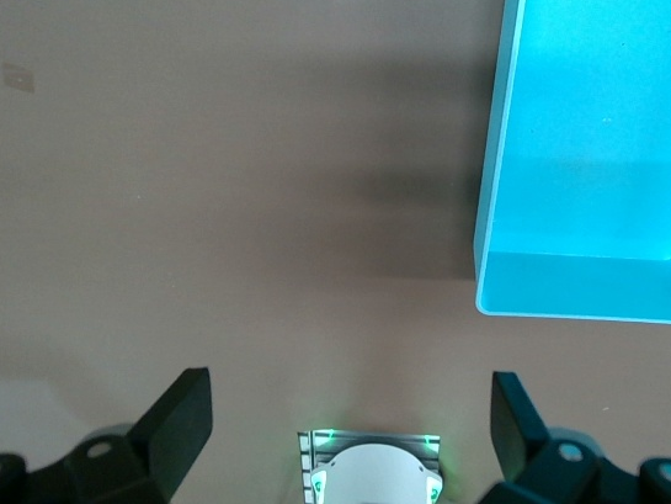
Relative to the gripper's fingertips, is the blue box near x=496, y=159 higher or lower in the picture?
higher
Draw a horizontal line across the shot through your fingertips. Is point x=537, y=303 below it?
no
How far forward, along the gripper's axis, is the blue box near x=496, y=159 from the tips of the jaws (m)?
0.220 m
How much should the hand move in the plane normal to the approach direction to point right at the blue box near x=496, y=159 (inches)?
3.9 in right, 2.9 in up
